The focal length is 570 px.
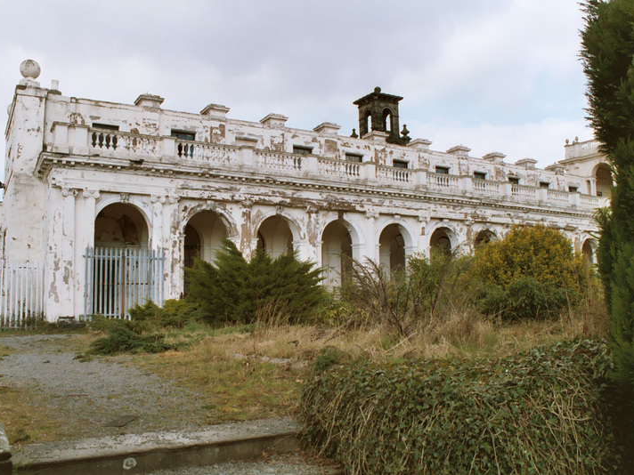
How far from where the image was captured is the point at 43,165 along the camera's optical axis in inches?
673

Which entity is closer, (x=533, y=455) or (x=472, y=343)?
(x=533, y=455)

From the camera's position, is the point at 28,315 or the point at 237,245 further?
the point at 237,245

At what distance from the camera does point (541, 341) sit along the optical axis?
6.43m

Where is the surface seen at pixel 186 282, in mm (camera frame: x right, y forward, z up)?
(-4811, 20924, -1657)

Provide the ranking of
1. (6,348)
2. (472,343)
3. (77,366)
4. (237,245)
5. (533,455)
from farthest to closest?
1. (237,245)
2. (6,348)
3. (77,366)
4. (472,343)
5. (533,455)

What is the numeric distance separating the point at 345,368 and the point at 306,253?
16038 mm

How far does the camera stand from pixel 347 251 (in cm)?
2656

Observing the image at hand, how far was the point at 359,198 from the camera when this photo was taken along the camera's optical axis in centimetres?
2208

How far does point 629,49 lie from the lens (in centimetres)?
418

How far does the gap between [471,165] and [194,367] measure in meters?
23.3

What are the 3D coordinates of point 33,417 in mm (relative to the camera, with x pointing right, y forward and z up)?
(-2567, 5105, -1632)

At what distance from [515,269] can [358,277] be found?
7787mm

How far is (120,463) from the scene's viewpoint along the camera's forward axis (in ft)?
13.0

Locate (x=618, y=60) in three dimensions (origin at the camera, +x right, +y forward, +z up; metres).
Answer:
(2.23, 4.28, 1.32)

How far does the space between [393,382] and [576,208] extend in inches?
1095

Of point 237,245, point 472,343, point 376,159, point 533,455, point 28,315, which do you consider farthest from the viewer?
point 376,159

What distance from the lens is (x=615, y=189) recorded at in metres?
4.01

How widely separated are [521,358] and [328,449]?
172cm

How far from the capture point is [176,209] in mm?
18351

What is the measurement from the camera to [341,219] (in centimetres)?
2179

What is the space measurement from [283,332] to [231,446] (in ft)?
16.7

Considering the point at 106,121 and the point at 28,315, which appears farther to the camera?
the point at 106,121
